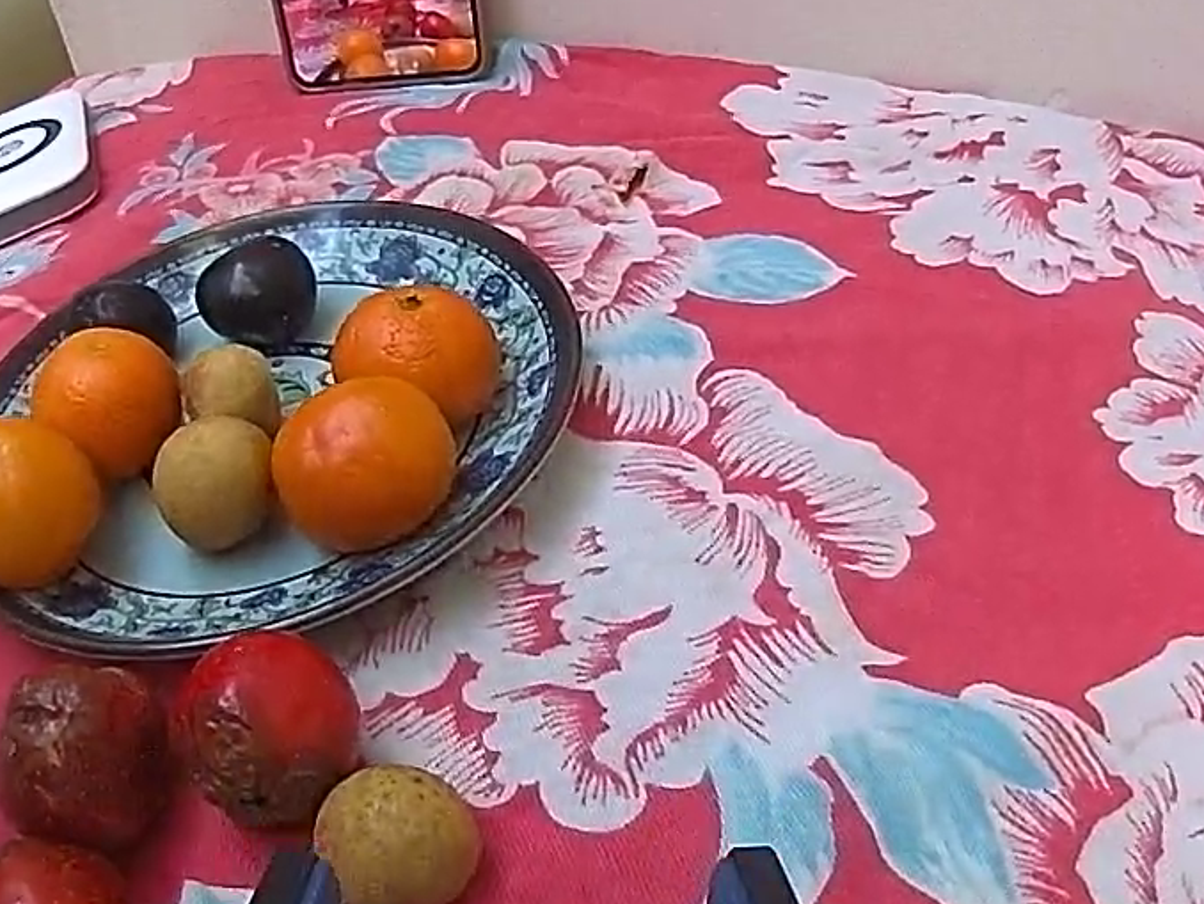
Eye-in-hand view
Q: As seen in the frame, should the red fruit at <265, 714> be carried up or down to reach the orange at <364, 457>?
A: up
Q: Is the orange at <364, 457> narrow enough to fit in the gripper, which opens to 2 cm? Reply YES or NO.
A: NO
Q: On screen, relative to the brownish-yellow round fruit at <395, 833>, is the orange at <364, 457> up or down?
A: up
